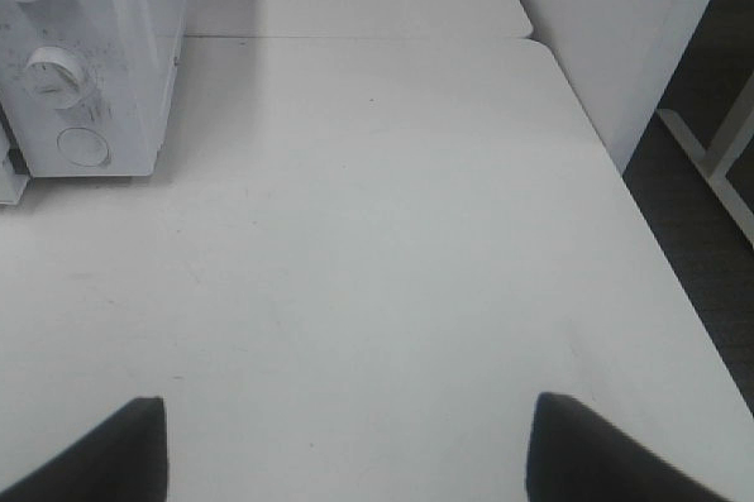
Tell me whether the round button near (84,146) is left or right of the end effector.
left
